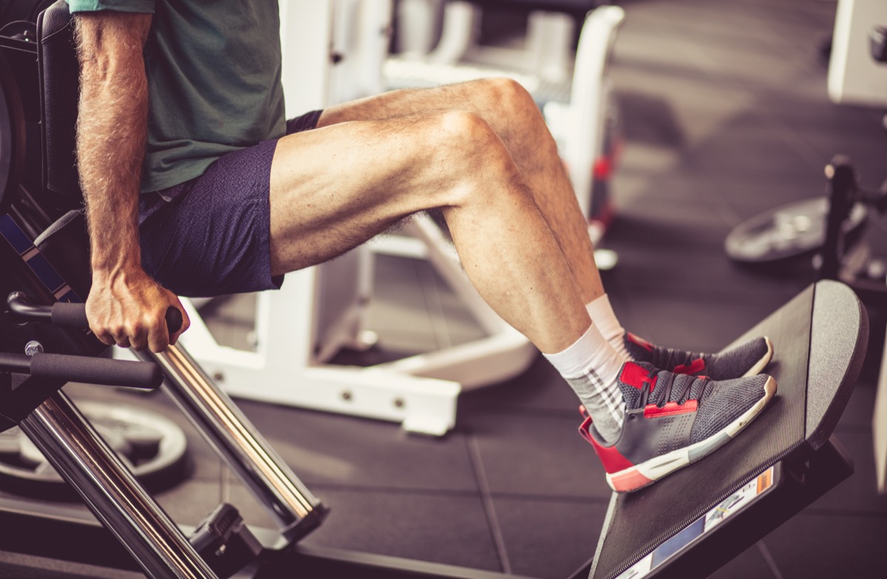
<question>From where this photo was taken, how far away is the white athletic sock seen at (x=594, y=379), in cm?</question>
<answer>204</answer>
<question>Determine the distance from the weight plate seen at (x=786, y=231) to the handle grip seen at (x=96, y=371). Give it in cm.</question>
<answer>273</answer>
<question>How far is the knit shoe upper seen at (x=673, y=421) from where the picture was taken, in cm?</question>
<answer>204</answer>
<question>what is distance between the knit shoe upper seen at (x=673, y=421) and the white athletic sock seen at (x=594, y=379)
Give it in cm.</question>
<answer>12</answer>
